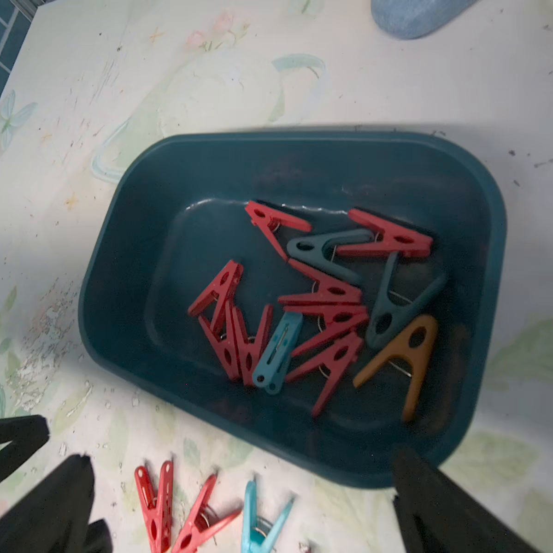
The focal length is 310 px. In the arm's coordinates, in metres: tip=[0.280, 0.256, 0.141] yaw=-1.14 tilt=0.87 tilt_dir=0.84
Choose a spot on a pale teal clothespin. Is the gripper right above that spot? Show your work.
Pale teal clothespin: pixel (251, 534)
Spot straight below the gripper: (308, 431)
Error right in the picture: about -0.044 m
Error up in the picture: about -0.061 m
Picture right, in the arm's axes = (cos(yaw), sin(yaw)) = (cos(-1.14), sin(-1.14)) = (0.418, -0.909)
Picture up, in the arm's axes = (-sin(yaw), cos(yaw)) = (0.909, 0.418)
Move = error right * picture right + error up * picture up = -0.044 * (0.418, -0.909) + (-0.061) * (0.909, 0.418) = (-0.074, 0.014) m
New position = tip + move = (0.280, 0.256) + (-0.074, 0.014) = (0.206, 0.270) m
Distance to move = sqrt((-0.074)^2 + 0.014^2) = 0.075 m
Lined up (within 0.02 m)? 0.075 >= 0.02, so no
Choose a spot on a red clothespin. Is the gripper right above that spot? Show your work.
Red clothespin: pixel (267, 217)
Spot straight below the gripper: (308, 431)
Error right in the picture: about -0.025 m
Error up in the picture: about 0.145 m
Picture right, in the arm's axes = (cos(yaw), sin(yaw)) = (cos(-1.14), sin(-1.14)) = (0.418, -0.909)
Picture up, in the arm's axes = (-sin(yaw), cos(yaw)) = (0.909, 0.418)
Move = error right * picture right + error up * picture up = -0.025 * (0.418, -0.909) + 0.145 * (0.909, 0.418) = (0.121, 0.083) m
New position = tip + move = (0.280, 0.256) + (0.121, 0.083) = (0.401, 0.339) m
Distance to move = sqrt(0.121^2 + 0.083^2) = 0.147 m
Lined up (within 0.02 m)? 0.147 >= 0.02, so no
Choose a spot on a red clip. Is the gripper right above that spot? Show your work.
Red clip: pixel (402, 240)
Spot straight below the gripper: (308, 431)
Error right in the picture: about 0.067 m
Error up in the picture: about 0.111 m
Picture right, in the arm's axes = (cos(yaw), sin(yaw)) = (cos(-1.14), sin(-1.14)) = (0.418, -0.909)
Picture up, in the arm's axes = (-sin(yaw), cos(yaw)) = (0.909, 0.418)
Move = error right * picture right + error up * picture up = 0.067 * (0.418, -0.909) + 0.111 * (0.909, 0.418) = (0.129, -0.015) m
New position = tip + move = (0.280, 0.256) + (0.129, -0.015) = (0.409, 0.241) m
Distance to move = sqrt(0.129^2 + (-0.015)^2) = 0.130 m
Lined up (within 0.02 m)? 0.130 >= 0.02, so no
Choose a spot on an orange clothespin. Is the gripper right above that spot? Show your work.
Orange clothespin: pixel (411, 346)
Spot straight below the gripper: (308, 431)
Error right in the picture: about 0.063 m
Error up in the picture: about 0.046 m
Picture right, in the arm's axes = (cos(yaw), sin(yaw)) = (cos(-1.14), sin(-1.14)) = (0.418, -0.909)
Picture up, in the arm's axes = (-sin(yaw), cos(yaw)) = (0.909, 0.418)
Move = error right * picture right + error up * picture up = 0.063 * (0.418, -0.909) + 0.046 * (0.909, 0.418) = (0.068, -0.038) m
New position = tip + move = (0.280, 0.256) + (0.068, -0.038) = (0.348, 0.218) m
Distance to move = sqrt(0.068^2 + (-0.038)^2) = 0.078 m
Lined up (within 0.02 m)? 0.078 >= 0.02, so no
